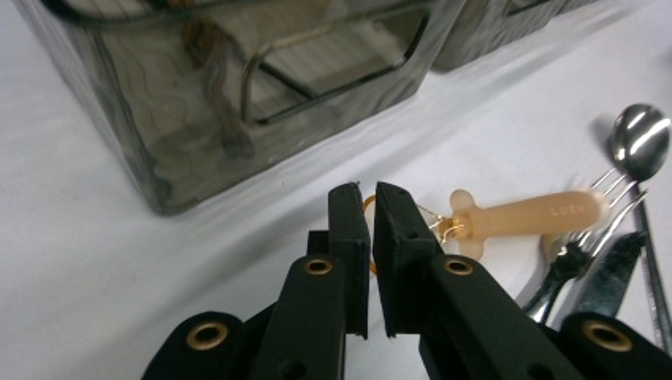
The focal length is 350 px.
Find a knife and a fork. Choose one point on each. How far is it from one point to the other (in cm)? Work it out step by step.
Knife: at (607, 279), depth ≈ 14.9 cm
Fork: at (577, 254), depth ≈ 15.4 cm
Offset across the image ≈ 1.4 cm
Depth offset = 15.4 - 14.9 = 0.5 cm
Distance = sqrt(offset across the image^2 + depth offset^2) = sqrt(1.4^2 + 0.5^2) = 1.5 cm
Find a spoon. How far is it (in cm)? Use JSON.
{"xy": [641, 138], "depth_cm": 20.0}
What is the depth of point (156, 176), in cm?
10.5
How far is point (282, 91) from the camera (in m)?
0.114
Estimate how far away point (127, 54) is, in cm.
6.9
